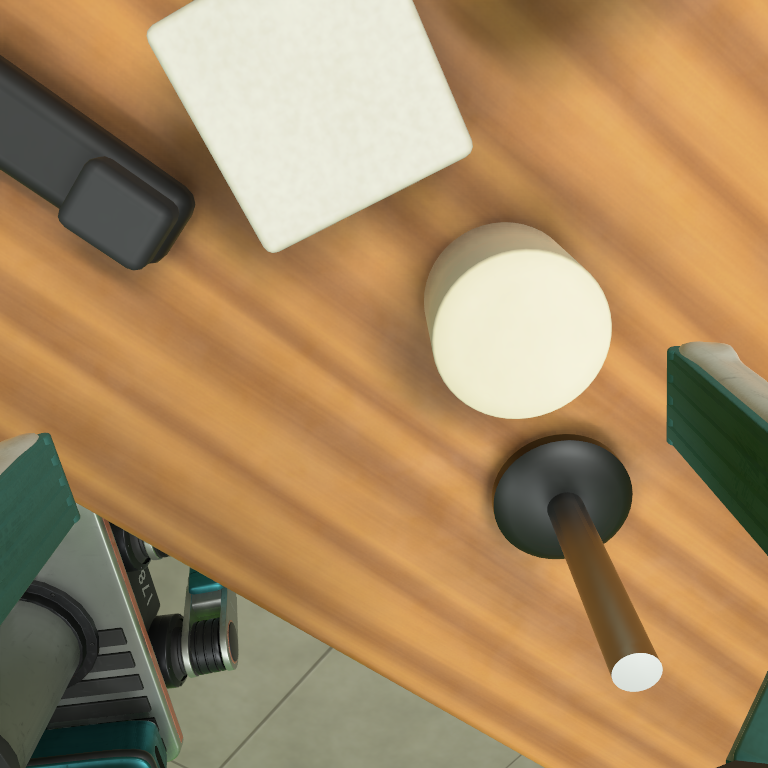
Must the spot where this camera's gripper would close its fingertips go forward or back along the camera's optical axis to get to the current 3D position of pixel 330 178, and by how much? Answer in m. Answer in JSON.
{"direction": "forward", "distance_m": 0.187}

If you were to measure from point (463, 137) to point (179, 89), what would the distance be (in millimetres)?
139

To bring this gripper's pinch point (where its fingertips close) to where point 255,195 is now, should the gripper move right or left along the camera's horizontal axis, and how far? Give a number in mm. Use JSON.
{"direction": "left", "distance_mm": 59}

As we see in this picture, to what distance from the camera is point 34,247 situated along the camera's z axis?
0.462 metres

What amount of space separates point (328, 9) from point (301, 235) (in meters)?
0.105

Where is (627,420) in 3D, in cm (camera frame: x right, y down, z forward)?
(17.4, 2.6, 51.3)

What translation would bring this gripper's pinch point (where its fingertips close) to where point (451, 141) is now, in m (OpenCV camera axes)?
(0.039, -0.131, 0.181)

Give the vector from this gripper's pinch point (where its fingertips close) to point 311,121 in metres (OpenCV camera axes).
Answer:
(-0.029, -0.140, 0.177)

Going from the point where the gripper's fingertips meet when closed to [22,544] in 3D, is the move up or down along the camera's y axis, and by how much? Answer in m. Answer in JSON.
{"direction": "down", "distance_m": 0.022}

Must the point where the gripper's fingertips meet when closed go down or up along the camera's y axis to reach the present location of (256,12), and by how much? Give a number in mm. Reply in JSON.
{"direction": "up", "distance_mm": 183}

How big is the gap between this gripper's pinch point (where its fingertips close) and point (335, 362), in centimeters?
32.5

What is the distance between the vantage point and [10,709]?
81.6 centimetres

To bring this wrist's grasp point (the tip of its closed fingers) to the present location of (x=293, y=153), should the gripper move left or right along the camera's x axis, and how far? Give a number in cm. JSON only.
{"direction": "left", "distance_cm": 3.9}

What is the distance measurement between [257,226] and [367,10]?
11.4cm

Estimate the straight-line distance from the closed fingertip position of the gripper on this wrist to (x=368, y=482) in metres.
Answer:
0.365

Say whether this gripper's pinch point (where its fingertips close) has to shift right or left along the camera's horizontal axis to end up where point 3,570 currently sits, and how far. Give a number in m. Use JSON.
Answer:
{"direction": "left", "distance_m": 0.071}

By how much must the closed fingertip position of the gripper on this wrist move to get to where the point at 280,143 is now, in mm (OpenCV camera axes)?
(-45, -130, 181)

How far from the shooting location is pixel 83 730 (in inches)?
40.62

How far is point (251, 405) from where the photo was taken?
1.662ft

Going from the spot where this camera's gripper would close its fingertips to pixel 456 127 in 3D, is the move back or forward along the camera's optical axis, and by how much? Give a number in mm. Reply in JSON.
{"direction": "forward", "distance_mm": 179}
